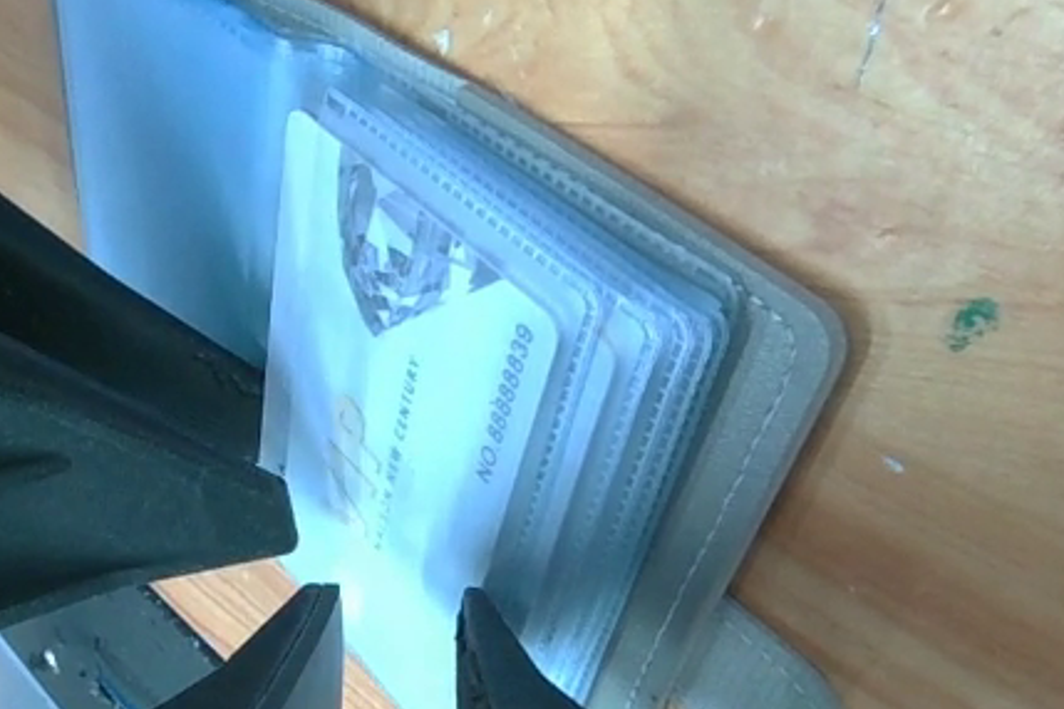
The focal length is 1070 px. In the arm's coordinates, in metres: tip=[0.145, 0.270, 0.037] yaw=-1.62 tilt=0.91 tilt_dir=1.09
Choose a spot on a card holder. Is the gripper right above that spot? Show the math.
Card holder: pixel (207, 48)
Going straight down, the gripper lands at: (440, 585)
Error right in the picture ~ -0.053 m
Error up in the picture ~ 0.066 m
Picture right, in the arm's axes = (cos(yaw), sin(yaw)) = (cos(-1.62), sin(-1.62)) = (-0.049, -0.999)
Picture up, in the arm's axes = (-sin(yaw), cos(yaw)) = (0.999, -0.049)
Move = error right * picture right + error up * picture up = -0.053 * (-0.049, -0.999) + 0.066 * (0.999, -0.049) = (0.069, 0.050) m
Target = tip + move = (0.145, 0.270) + (0.069, 0.050) = (0.214, 0.320) m
Length of the move = sqrt(0.069**2 + 0.050**2) = 0.085 m
Lined up (within 0.02 m)? 0.085 >= 0.02, so no
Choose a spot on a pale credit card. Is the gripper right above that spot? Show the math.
Pale credit card: pixel (410, 338)
Going straight down, the gripper lands at: (440, 585)
Error right in the picture ~ -0.005 m
Error up in the picture ~ 0.038 m
Picture right, in the arm's axes = (cos(yaw), sin(yaw)) = (cos(-1.62), sin(-1.62)) = (-0.049, -0.999)
Picture up, in the arm's axes = (-sin(yaw), cos(yaw)) = (0.999, -0.049)
Move = error right * picture right + error up * picture up = -0.005 * (-0.049, -0.999) + 0.038 * (0.999, -0.049) = (0.038, 0.003) m
Target = tip + move = (0.145, 0.270) + (0.038, 0.003) = (0.183, 0.273) m
Length of the move = sqrt(0.038**2 + 0.003**2) = 0.038 m
Lined up (within 0.02 m)? 0.038 >= 0.02, so no
